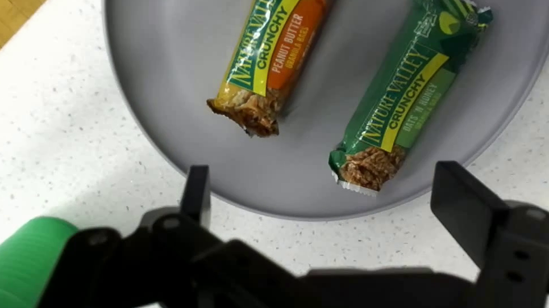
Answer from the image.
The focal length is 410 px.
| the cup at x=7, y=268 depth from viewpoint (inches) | 9.6 |
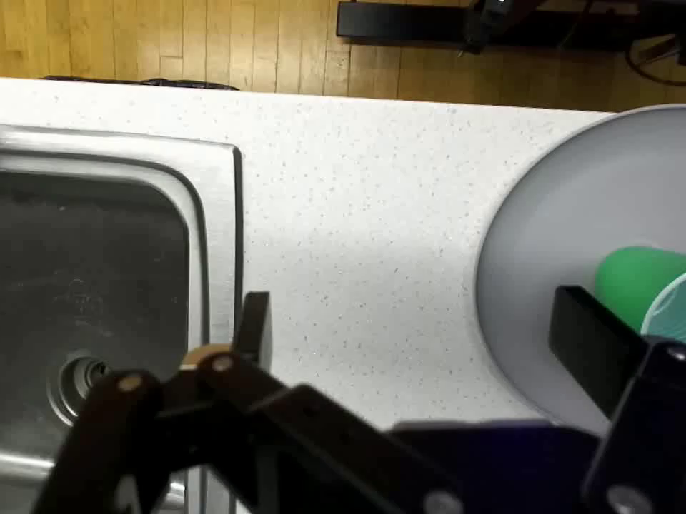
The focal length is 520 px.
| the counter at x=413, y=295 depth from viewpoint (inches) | 17.4 |
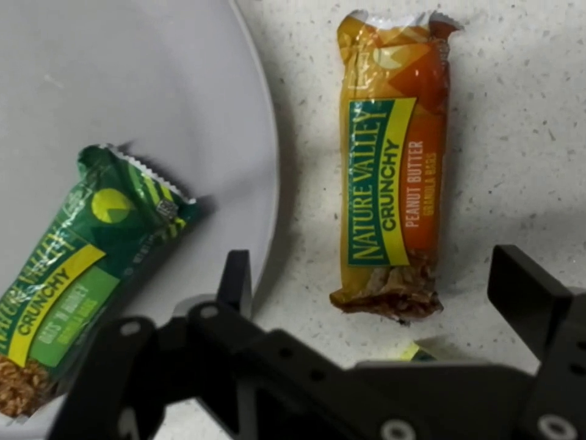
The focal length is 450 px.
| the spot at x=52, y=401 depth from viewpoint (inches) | 8.6 |
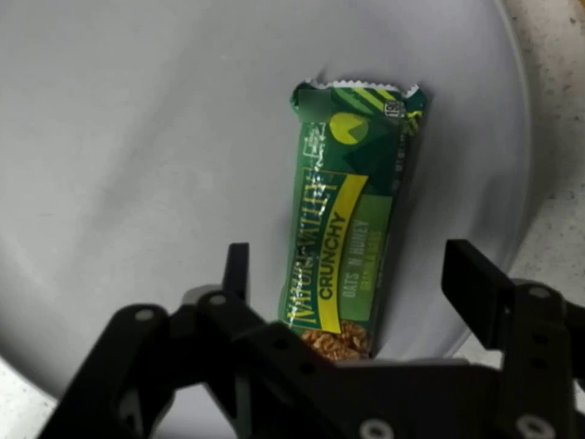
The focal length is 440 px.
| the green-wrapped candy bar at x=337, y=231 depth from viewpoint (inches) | 6.8 |
